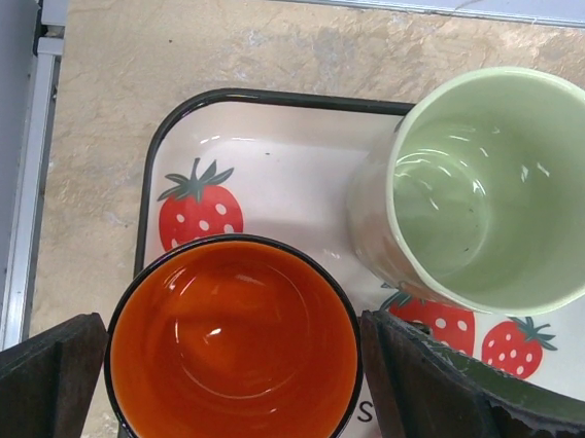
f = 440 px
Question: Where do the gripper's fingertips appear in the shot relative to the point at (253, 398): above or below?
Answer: The gripper's fingertips appear above the point at (253, 398) in the shot.

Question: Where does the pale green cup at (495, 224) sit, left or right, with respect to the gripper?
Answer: I'm going with right.

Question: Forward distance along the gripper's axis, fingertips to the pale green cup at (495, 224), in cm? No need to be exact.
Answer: 8 cm along the approach axis.

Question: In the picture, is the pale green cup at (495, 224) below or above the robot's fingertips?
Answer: The pale green cup at (495, 224) appears above the robot's fingertips in the picture.

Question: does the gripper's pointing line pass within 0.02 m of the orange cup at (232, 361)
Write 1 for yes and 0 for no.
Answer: 0

